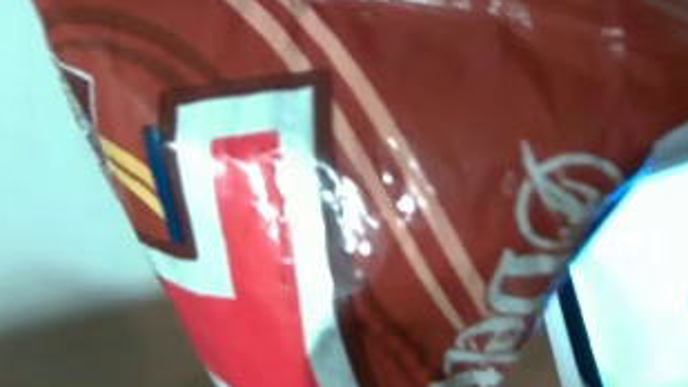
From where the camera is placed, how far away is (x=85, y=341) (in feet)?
1.787

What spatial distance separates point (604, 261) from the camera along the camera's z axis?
24.0cm

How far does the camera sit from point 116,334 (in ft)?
1.724

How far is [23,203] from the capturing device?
0.459m

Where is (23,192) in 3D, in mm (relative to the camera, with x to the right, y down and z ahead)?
(-201, -1, 445)

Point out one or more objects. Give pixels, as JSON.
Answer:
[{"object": "red wrapper", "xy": [361, 154]}]

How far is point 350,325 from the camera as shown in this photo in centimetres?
6.2

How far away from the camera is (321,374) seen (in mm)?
62

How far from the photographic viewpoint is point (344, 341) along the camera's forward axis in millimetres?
62

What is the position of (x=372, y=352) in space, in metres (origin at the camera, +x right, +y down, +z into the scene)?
(0.002, 0.013, 0.062)

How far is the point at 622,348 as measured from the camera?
23.1 cm
